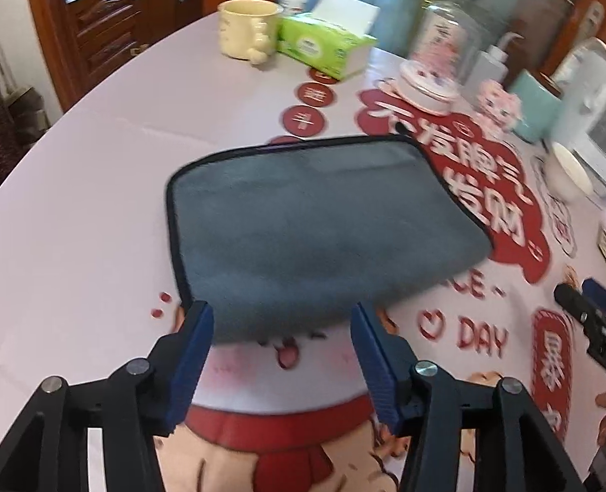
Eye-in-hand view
Taking depth into account, what's the distance between the printed tablecloth at (80,212) and the folded grey towel at (309,236)? Answer: 21.9 cm
Between the surface at (243,161) and the surface at (286,242), how far is it? Answer: 10.0 cm
Distance of the folded grey towel at (309,236) from the lens? Answer: 25.5 cm
From the camera, how far is the surface at (468,91)? Answer: 47.5 cm
Tell me the distance from the camera to the surface at (80,115). Answer: 29.6 cm
What distance is the surface at (243,161) from the camera at? Answer: 28.9 cm
distance from the surface at (80,115) to the surface at (158,432)? Answer: 40.8 cm
Which is at a greater distance from the camera, the surface at (286,242) or the surface at (403,132)? Answer: the surface at (403,132)
